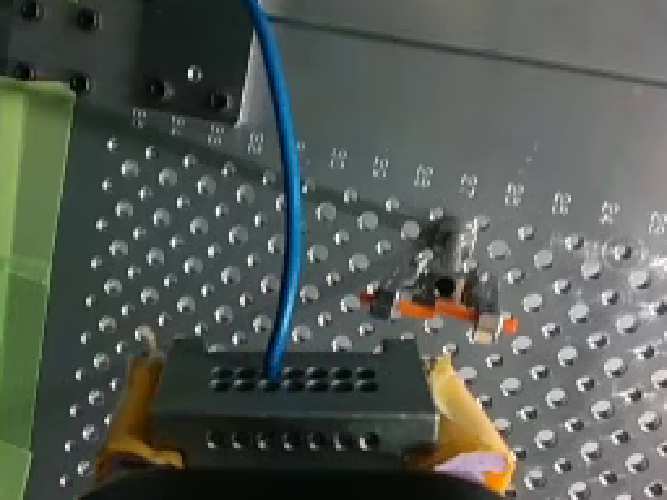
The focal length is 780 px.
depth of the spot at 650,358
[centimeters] 35.3 cm
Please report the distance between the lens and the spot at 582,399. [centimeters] 36.1 cm
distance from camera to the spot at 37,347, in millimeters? 403 mm
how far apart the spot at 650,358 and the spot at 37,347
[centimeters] 29.8 cm
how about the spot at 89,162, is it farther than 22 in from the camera no
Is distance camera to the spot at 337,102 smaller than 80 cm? yes
